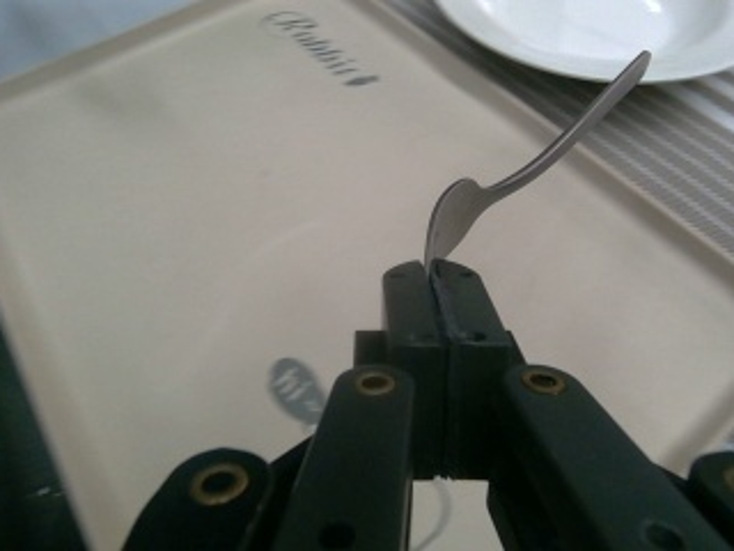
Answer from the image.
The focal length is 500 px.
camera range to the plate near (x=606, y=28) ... 31.2 cm
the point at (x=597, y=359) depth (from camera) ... 20.3 cm
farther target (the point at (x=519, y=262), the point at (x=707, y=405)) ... the point at (x=519, y=262)
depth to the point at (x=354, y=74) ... 30.4 cm
